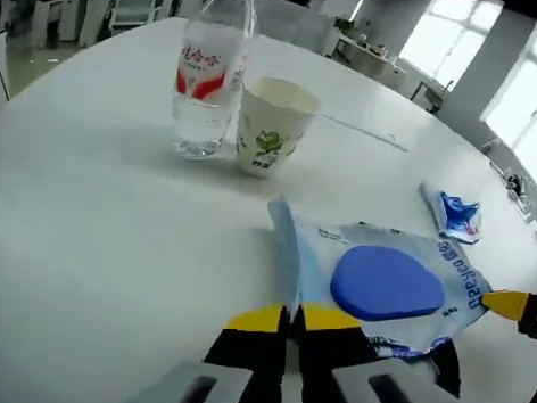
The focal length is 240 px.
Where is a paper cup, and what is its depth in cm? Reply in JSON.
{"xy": [273, 125], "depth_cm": 18.6}
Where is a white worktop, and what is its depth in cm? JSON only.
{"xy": [91, 224], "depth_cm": 13.2}
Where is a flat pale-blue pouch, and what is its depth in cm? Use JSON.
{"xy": [314, 257], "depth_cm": 17.0}
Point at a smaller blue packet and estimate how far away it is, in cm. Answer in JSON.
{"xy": [455, 214], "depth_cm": 32.5}
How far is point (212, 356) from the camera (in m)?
0.07
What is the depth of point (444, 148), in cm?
64.2
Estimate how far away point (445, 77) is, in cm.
258.7
